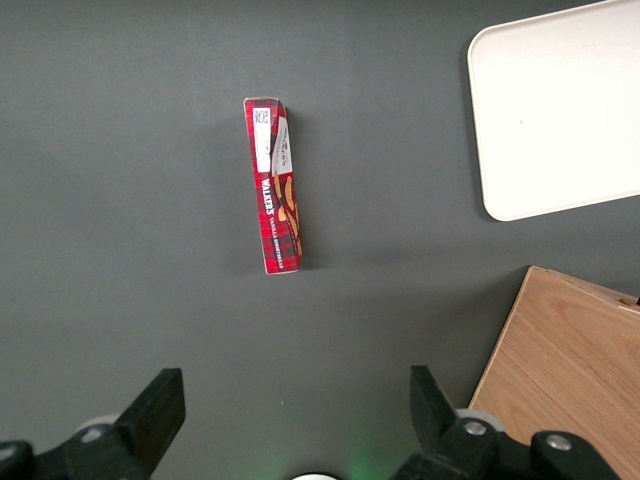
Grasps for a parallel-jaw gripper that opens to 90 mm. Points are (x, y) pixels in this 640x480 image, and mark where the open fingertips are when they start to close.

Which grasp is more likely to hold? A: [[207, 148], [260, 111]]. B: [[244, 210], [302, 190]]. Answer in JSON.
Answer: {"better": "B", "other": "finger_hits_object"}

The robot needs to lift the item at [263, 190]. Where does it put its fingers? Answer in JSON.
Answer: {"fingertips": [[245, 191], [297, 182]]}

